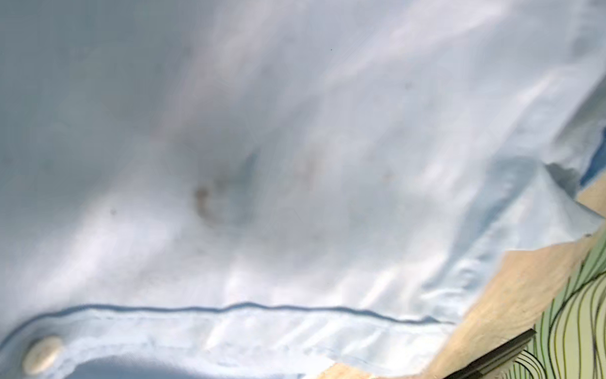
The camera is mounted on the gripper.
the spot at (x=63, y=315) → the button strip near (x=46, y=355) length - 12 mm.
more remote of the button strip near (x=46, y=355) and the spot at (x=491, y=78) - The spot at (x=491, y=78).
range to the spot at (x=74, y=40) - 74 mm.
